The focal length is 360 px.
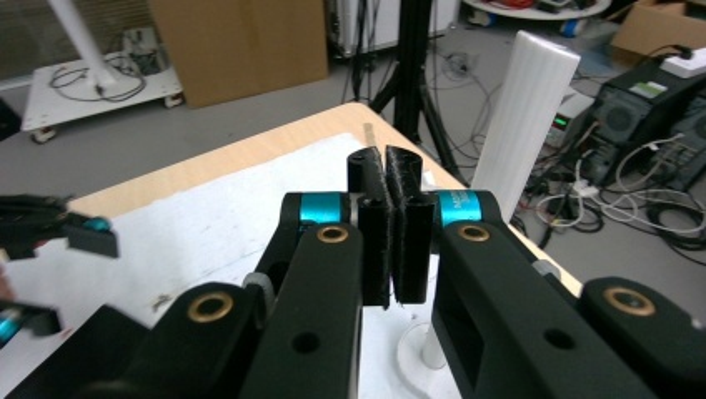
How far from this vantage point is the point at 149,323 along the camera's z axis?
324 millimetres

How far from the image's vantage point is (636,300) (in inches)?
2.33

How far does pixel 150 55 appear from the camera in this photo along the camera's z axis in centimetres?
189.6

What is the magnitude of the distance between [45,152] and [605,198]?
7.735ft

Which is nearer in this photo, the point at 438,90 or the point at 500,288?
the point at 500,288

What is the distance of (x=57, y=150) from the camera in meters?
1.642

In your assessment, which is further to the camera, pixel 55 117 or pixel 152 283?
pixel 55 117

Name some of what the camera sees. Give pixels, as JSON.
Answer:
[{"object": "post", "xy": [522, 117]}]

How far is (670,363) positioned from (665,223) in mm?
1570

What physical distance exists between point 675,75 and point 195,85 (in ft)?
6.223

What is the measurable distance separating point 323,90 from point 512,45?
123.7cm

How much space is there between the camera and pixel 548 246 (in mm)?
1188

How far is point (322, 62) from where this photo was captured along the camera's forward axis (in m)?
1.949

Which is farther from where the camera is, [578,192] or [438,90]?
[438,90]

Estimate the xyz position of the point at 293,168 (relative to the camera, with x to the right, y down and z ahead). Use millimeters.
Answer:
(-75, -39, 467)

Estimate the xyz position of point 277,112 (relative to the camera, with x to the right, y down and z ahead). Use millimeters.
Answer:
(-374, -433, 1803)

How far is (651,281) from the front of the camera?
3.567 ft

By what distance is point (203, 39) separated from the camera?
161.8cm
